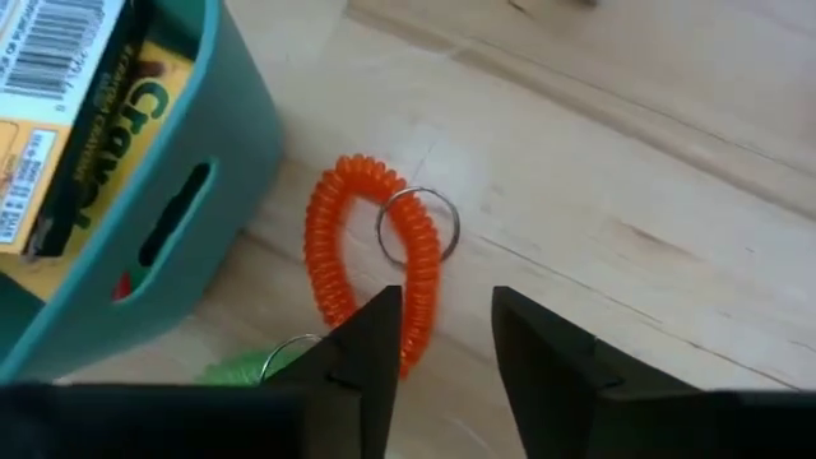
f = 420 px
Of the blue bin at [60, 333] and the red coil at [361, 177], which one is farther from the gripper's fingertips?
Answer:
the blue bin
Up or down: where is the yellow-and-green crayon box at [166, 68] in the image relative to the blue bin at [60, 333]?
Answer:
up
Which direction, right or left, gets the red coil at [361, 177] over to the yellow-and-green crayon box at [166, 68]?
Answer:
left
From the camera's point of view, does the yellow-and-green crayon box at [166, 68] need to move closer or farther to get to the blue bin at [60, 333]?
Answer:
closer
